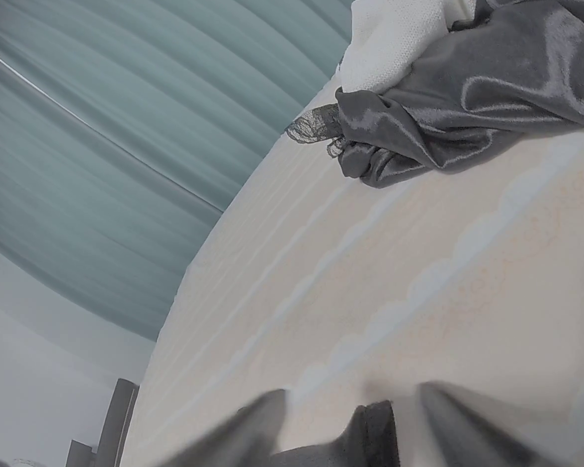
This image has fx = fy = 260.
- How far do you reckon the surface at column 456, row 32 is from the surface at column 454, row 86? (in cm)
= 5.6
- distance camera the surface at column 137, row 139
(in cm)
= 139.9
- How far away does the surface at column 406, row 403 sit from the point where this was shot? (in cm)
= 7.5
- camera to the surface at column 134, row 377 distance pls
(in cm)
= 195.9
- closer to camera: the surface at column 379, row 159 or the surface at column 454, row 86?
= surface at column 454, row 86
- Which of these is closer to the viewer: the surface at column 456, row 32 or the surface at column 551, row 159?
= surface at column 551, row 159
